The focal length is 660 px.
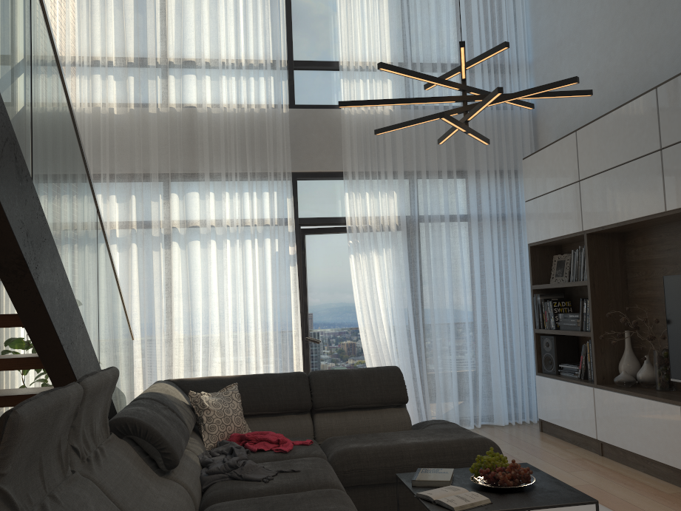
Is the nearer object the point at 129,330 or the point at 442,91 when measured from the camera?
the point at 129,330

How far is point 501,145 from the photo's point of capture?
254 inches

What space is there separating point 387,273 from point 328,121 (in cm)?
157

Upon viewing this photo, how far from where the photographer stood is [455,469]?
332 cm

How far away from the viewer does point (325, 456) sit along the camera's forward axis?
361cm

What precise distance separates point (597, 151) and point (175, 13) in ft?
12.8

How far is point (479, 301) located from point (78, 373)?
14.0 ft

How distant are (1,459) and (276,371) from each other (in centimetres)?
440

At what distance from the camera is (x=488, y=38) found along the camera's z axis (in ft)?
21.4

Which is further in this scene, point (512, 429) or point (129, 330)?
point (512, 429)

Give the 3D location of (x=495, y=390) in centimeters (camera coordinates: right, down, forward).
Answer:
(147, 127, 617)

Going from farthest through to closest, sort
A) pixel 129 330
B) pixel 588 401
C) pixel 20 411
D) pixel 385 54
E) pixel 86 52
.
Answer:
pixel 385 54 > pixel 86 52 > pixel 588 401 > pixel 129 330 > pixel 20 411

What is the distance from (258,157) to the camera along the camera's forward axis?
6.02 m

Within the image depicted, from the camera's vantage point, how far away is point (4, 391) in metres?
3.04

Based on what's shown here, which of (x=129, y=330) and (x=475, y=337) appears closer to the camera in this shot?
(x=129, y=330)

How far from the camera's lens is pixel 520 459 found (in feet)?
16.0

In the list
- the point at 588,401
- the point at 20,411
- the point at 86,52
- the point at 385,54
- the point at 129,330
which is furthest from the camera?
the point at 385,54

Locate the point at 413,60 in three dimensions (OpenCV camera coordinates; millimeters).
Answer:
(711, -1894, 6370)

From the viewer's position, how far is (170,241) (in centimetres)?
585

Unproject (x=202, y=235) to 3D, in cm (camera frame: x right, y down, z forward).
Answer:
(-123, -18, 588)

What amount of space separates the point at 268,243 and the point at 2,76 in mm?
4083

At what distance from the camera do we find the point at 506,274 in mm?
6398

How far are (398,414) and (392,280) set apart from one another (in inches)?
75.8
